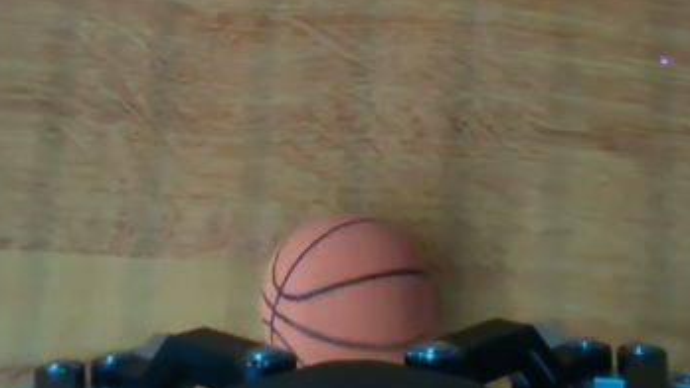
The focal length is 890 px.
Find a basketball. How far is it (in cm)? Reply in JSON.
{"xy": [348, 291], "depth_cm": 29.0}
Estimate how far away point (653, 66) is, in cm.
35.9
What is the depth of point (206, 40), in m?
0.358
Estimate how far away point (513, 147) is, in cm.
35.3
